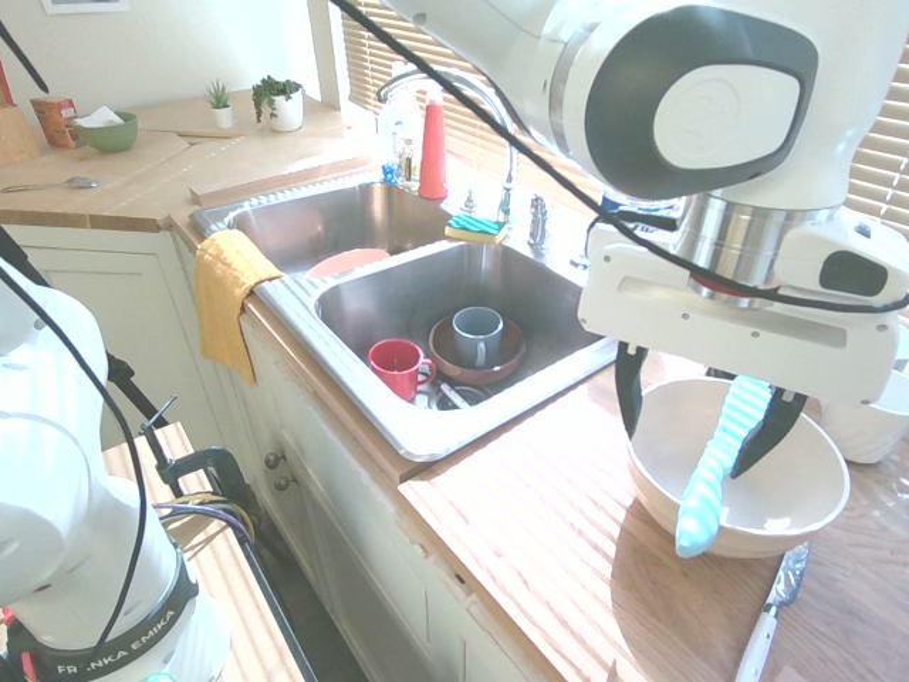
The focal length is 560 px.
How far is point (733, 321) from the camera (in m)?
0.36
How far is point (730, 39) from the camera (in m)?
0.23
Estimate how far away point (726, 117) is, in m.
0.25
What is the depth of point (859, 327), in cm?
32.5
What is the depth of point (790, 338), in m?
0.35
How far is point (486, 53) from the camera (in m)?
0.33
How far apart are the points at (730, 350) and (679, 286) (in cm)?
5.5
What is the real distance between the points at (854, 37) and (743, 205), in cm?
8.5
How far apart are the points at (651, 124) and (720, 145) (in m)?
0.04
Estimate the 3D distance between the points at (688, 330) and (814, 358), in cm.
7.6
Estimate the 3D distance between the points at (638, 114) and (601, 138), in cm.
1.9
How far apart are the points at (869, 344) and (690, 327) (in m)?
0.10
